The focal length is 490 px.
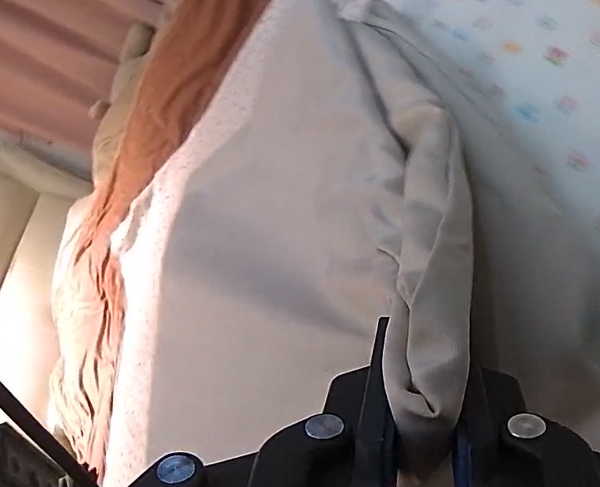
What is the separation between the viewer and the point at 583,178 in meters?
0.17

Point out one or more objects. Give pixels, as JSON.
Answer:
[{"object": "beige garment", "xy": [303, 181]}]

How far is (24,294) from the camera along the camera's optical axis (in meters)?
1.49

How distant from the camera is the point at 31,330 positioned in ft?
4.62

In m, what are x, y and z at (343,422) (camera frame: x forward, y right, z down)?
(0.083, 0.007, 0.031)

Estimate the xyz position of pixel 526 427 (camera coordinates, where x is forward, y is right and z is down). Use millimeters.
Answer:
(73, 36, 32)

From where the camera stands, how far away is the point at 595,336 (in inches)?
5.59

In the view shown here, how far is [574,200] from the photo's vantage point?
16.7 centimetres

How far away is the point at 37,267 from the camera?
1.59m

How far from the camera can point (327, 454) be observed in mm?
77

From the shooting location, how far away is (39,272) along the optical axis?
1584mm
